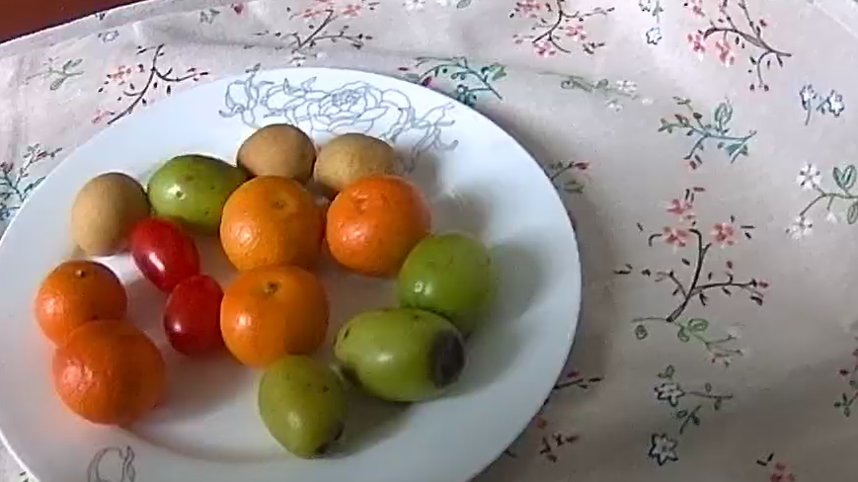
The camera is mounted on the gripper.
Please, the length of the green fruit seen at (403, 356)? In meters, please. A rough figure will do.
0.04 m.

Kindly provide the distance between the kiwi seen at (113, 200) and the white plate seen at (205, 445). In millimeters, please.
94 mm.

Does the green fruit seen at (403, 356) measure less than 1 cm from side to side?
No.

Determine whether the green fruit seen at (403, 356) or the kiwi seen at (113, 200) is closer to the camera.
The green fruit.

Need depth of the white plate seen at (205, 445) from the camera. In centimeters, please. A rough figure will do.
20 cm.

